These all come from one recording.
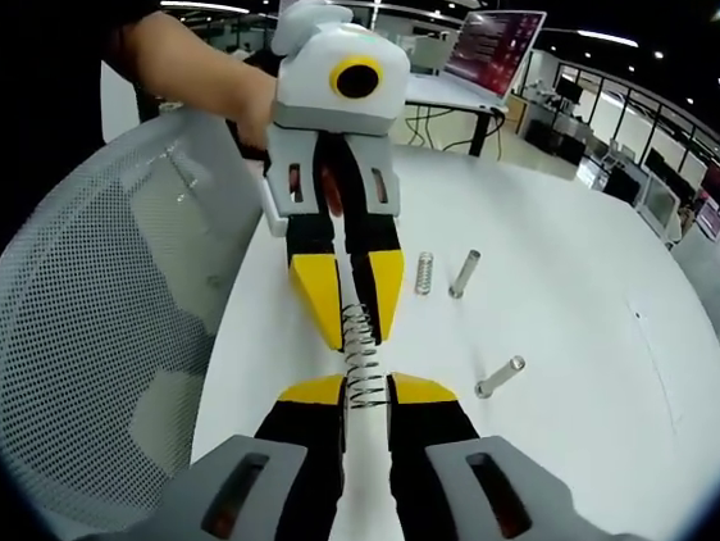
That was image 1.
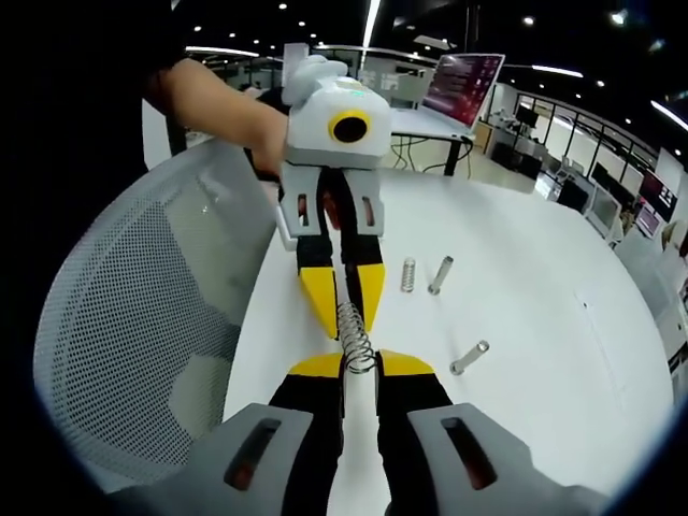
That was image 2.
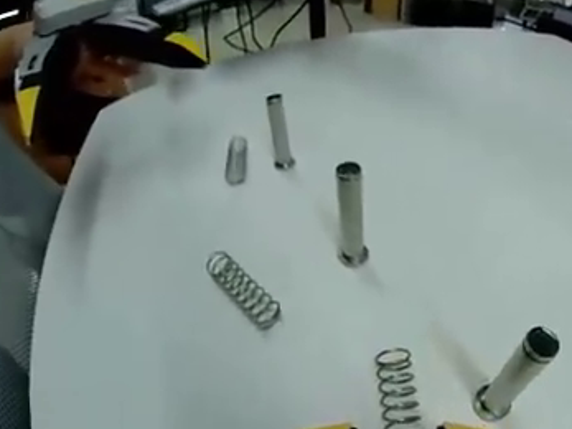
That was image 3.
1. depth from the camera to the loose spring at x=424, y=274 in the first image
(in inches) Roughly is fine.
Around 11 inches.
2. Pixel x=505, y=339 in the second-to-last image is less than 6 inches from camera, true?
No.
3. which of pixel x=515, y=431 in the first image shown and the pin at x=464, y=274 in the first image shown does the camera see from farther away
The pin at x=464, y=274 in the first image shown.
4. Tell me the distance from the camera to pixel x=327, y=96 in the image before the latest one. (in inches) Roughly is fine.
Around 4 inches.
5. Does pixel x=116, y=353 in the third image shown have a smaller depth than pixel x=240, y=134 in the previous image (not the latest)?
Yes.
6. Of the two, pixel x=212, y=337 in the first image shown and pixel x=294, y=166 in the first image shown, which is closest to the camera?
Pixel x=294, y=166 in the first image shown.
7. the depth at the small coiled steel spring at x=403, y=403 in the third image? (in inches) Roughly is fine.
Around 5 inches.
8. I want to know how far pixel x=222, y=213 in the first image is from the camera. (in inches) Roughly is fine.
Around 11 inches.
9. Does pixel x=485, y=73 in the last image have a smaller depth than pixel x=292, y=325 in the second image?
No.
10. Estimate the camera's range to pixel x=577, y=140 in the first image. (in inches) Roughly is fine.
Around 129 inches.
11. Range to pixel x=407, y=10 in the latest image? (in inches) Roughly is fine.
Around 163 inches.
